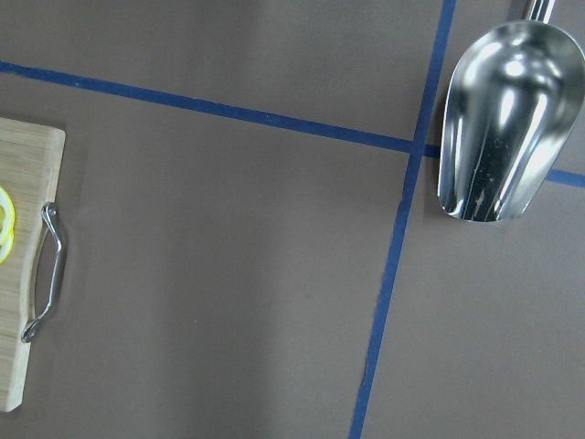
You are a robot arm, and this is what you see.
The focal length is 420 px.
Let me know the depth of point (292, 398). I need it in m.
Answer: 0.355 meters
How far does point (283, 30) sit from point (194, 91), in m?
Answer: 0.089 meters
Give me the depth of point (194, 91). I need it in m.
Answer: 0.348 meters
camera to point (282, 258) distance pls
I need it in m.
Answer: 0.351 meters
